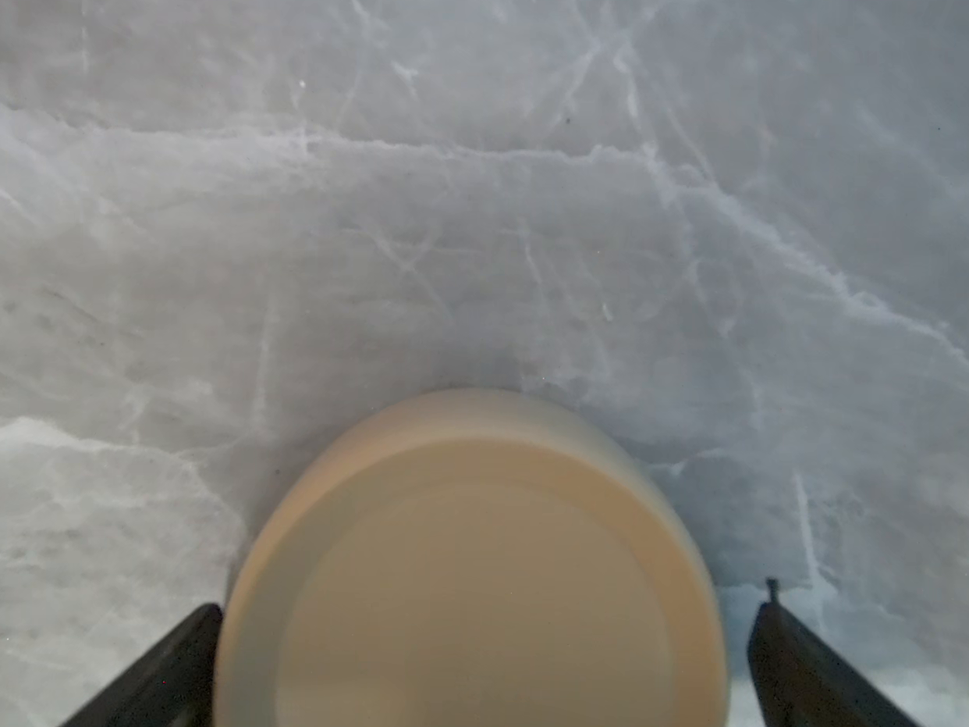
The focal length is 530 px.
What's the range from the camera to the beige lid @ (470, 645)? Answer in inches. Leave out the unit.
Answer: 3.2
